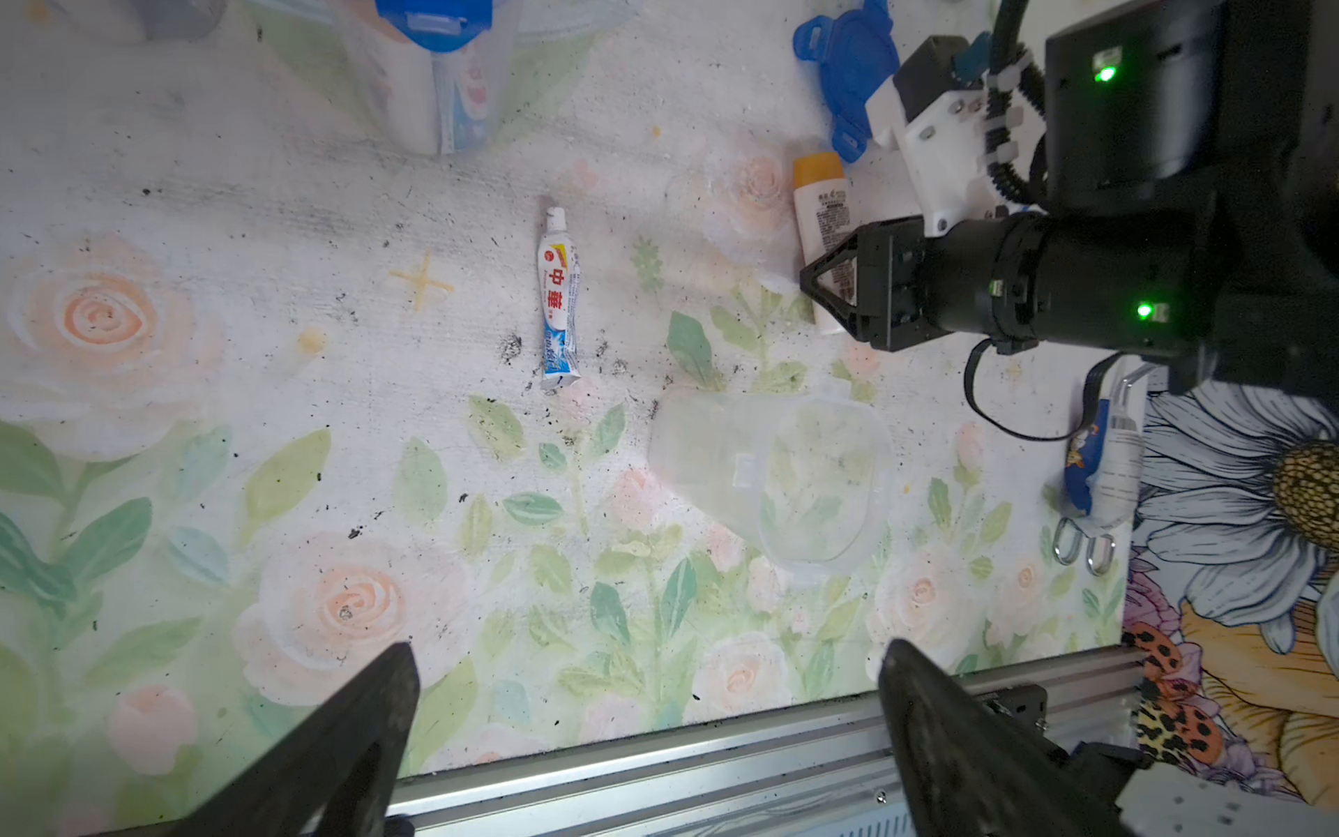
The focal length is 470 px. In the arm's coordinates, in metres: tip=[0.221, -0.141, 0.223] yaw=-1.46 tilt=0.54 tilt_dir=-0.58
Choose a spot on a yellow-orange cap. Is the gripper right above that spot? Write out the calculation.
Yellow-orange cap: at (820, 167)
Where the gripper would land: (531, 471)
Gap right in the picture ≈ 0.204 m
Gap up in the picture ≈ 0.197 m
Picture right, in the arm's axes = (cos(yaw), sin(yaw)) = (cos(-1.46), sin(-1.46)) = (0.111, -0.994)
Picture up, in the arm's axes = (-sin(yaw), cos(yaw)) = (0.994, 0.111)
Move = gap right · picture right + gap up · picture up = 0.204 · (0.111, -0.994) + 0.197 · (0.994, 0.111) = (0.218, -0.181) m
Target = tip + move = (0.221, -0.141) + (0.218, -0.181) = (0.439, -0.322) m
Distance to move = √(0.218² + (-0.181)²) = 0.283 m
Lined up (within 0.02 m)? 0.283 ≥ 0.02, so no
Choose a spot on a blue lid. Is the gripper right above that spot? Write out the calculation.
Blue lid: at (853, 50)
Where the gripper would land: (531, 471)
Gap right in the picture ≈ 0.251 m
Gap up in the picture ≈ 0.294 m
Picture right, in the arm's axes = (cos(yaw), sin(yaw)) = (cos(-1.46), sin(-1.46)) = (0.111, -0.994)
Picture up, in the arm's axes = (-sin(yaw), cos(yaw)) = (0.994, 0.111)
Move = gap right · picture right + gap up · picture up = 0.251 · (0.111, -0.994) + 0.294 · (0.994, 0.111) = (0.320, -0.217) m
Target = tip + move = (0.221, -0.141) + (0.320, -0.217) = (0.541, -0.358) m
Distance to move = √(0.320² + (-0.217)²) = 0.387 m
Lined up (within 0.02 m)? 0.387 ≥ 0.02, so no
